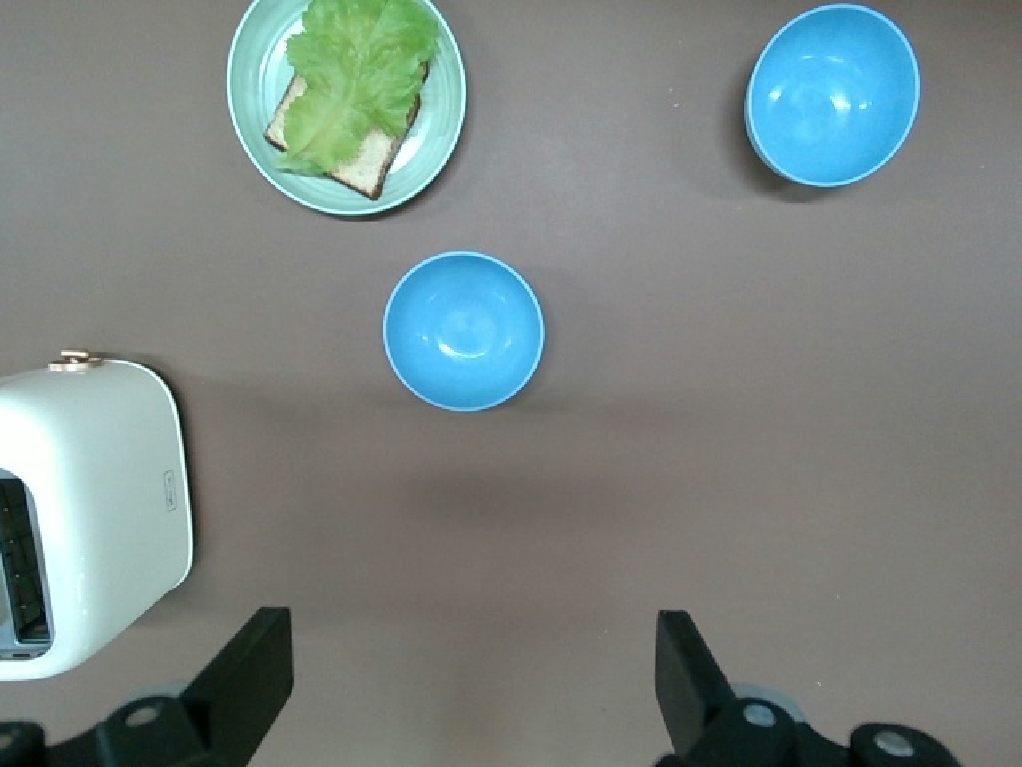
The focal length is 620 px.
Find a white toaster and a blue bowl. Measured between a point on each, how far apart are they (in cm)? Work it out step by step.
White toaster: pixel (93, 480), depth ≈ 46.3 cm
Blue bowl: pixel (832, 99), depth ≈ 52.2 cm
Gap in the image plane ≈ 66.8 cm
Depth gap = 52.2 - 46.3 = 5.9 cm
Distance = √(gap in the image plane² + depth gap²) = √(66.8² + 5.9²) = 67.1 cm
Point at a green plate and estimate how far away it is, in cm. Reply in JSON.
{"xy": [261, 72], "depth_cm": 52.2}
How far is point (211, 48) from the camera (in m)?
0.529
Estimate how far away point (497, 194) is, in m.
0.549
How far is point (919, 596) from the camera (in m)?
0.612
